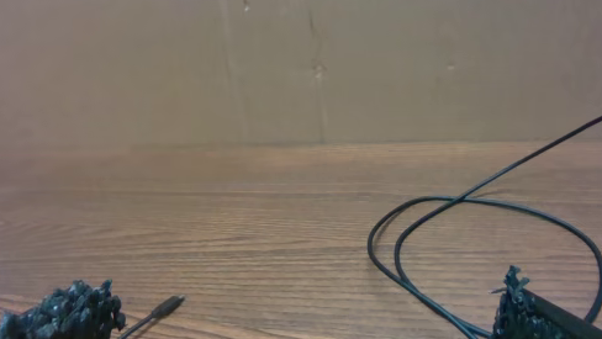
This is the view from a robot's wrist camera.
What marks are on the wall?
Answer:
The wall has faint vertical streaks and a few small spots.
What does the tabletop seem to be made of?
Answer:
Wood or wood laminate
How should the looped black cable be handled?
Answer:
Gently, without kinking or yanking it
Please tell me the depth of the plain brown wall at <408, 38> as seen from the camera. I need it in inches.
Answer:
about 22 inches
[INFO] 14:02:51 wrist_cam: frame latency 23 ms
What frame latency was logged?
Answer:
The logged frame latency was 23 ms.
